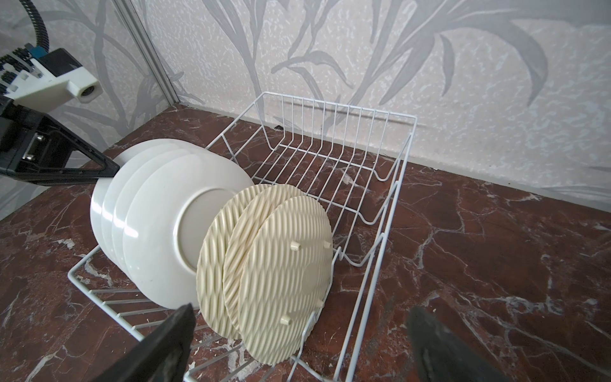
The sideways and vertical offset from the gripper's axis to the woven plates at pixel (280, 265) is 1.9 centimeters left and 6.5 centimeters down.
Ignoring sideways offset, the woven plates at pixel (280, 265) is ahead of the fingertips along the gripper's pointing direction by 9.5 centimeters.
